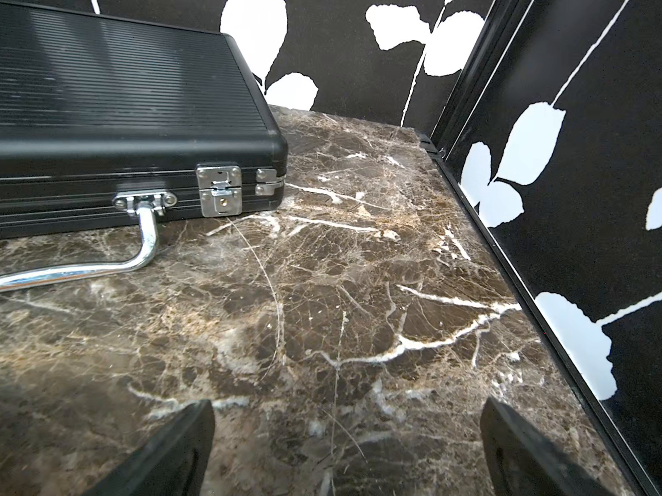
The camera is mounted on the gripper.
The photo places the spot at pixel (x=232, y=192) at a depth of 0.21 m.
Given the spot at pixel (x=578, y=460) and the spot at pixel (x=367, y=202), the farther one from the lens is the spot at pixel (x=367, y=202).
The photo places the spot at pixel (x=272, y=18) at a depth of 0.33 m.
